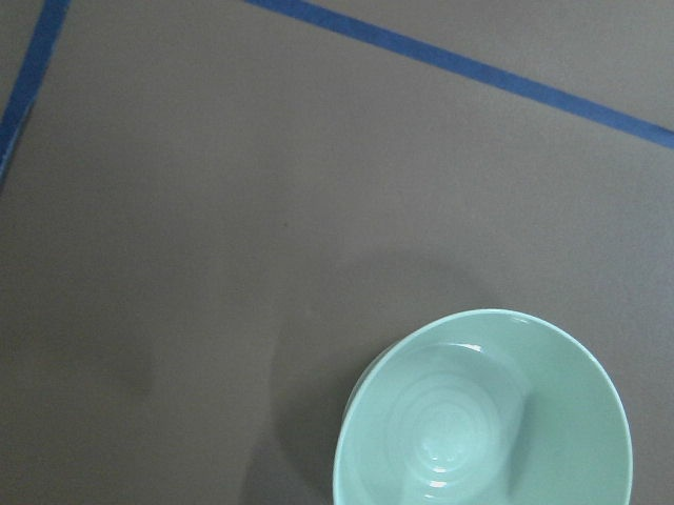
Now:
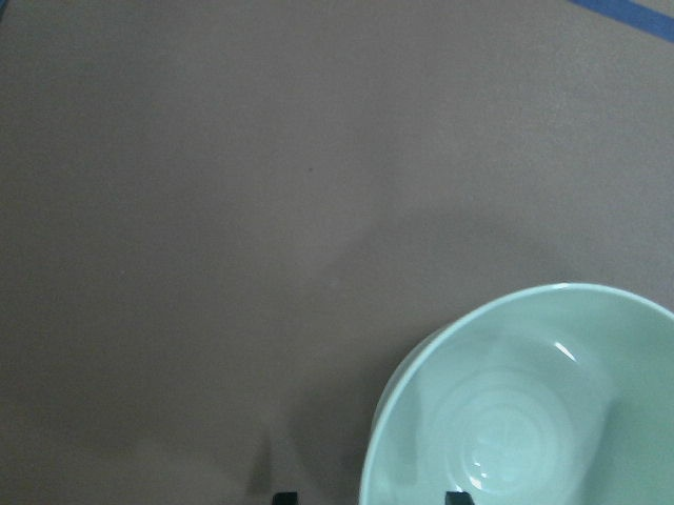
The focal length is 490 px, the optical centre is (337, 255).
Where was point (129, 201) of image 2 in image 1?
[140, 257]
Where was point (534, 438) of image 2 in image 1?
[469, 426]
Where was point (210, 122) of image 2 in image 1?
[203, 190]
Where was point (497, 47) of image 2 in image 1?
[428, 120]
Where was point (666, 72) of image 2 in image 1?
[560, 133]
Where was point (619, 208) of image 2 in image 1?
[528, 242]
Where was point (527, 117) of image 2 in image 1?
[453, 174]
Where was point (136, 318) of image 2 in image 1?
[151, 350]
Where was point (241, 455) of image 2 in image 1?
[240, 454]
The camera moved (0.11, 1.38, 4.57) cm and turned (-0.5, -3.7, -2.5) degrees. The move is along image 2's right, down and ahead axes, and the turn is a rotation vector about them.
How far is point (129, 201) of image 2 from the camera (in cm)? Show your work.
Match in image 1: (140, 257)
Lens distortion: small
Without the rotation = (140, 257) rotated by (0.5, 3.7, 2.5) degrees = (176, 245)
Disparity in x = 176 - 129 = 47 px
Pixels from centre = 176 - 337 = -161 px
Depth = (focal length · move right - pixels from centre · move ahead) / disparity = (490 · 0.11 - (-161) · 4.57) / 47 = (53.9 - (-735.77)) / 47 = 789.67 / 47 = 16.8 cm
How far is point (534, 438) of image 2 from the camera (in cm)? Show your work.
Match in image 1: (469, 426)
Lens distortion: small
Without the rotation = (469, 426) rotated by (0.5, 3.7, 2.5) degrees = (495, 431)
Disparity in x = 495 - 534 = -39 px
Pixels from centre = 495 - 337 = 158 px
Depth = (focal length · move right - pixels from centre · move ahead) / disparity = (490 · 0.11 - 158 · 4.57) / (-39) = (53.9 - 722.06) / (-39) = -668.16 / (-39) = 17.1 cm
